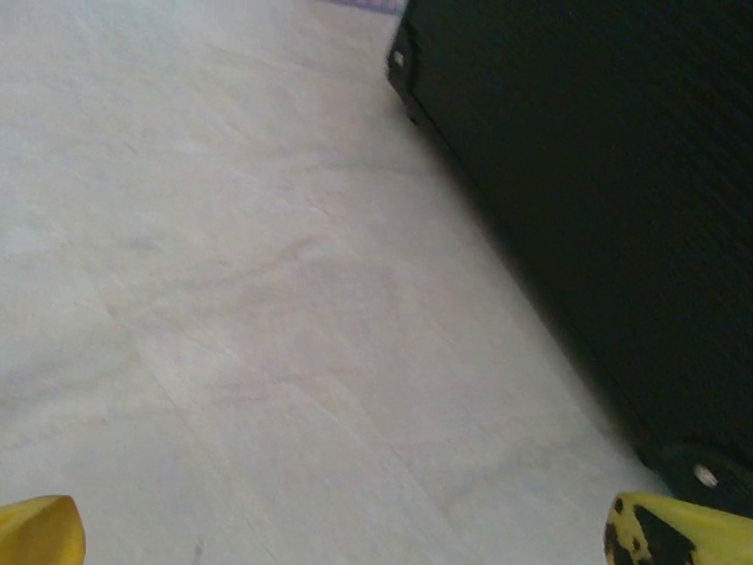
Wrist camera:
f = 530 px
How should I move, left or right, to get my gripper in line with the black case at column 610, row 201?
Options: left | right
Answer: right
How far ahead of your fingertips is the black case at column 610, row 201, counting only the way the gripper faces?
Options: 8 cm | 13 cm
Answer: 13 cm
